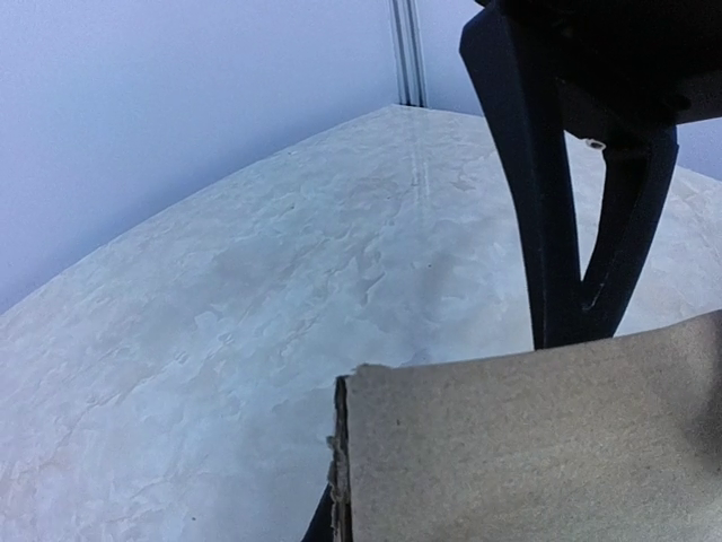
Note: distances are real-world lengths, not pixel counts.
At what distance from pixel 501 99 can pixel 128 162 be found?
0.390 m

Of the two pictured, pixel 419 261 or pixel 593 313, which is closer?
pixel 593 313

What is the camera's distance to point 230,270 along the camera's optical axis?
0.871 feet

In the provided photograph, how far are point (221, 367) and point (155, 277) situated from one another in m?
0.124

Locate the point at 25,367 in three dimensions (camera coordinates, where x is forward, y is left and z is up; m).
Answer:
(0.212, 0.247, -0.070)

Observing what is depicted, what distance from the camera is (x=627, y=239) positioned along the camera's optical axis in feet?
0.257

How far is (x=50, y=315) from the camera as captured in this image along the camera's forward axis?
26.0 centimetres

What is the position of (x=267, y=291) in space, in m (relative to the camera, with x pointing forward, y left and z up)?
(0.240, 0.058, -0.012)

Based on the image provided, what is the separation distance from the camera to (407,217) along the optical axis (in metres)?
0.285

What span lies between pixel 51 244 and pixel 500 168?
43.9 cm

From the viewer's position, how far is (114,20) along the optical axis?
278 millimetres

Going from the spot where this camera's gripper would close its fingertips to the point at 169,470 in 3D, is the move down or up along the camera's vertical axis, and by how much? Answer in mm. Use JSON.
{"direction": "down", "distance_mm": 38}

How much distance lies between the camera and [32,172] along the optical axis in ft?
0.912

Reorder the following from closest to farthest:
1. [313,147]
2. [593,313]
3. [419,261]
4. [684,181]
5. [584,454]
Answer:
[584,454] < [593,313] < [419,261] < [684,181] < [313,147]

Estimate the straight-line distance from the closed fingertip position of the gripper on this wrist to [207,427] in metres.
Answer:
0.105

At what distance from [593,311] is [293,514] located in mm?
125

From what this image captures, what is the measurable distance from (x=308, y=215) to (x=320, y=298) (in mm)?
102

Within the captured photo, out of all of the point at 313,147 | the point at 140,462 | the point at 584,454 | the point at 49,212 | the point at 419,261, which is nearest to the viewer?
the point at 584,454

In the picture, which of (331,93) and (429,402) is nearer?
(429,402)

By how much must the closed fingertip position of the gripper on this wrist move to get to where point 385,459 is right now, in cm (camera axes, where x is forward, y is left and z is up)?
(-4.0, -0.2, 2.3)

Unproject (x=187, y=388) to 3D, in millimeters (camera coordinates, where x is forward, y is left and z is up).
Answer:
(186, 90, -60)

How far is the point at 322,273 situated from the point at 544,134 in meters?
0.190

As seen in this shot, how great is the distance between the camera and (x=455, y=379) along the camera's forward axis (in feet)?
0.208

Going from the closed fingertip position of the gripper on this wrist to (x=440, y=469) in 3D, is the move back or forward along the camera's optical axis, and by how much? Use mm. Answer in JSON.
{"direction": "back", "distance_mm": 41}

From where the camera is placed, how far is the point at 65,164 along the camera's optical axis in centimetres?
30.2

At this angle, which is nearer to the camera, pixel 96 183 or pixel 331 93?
pixel 96 183

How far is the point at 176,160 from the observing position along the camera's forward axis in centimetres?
38.7
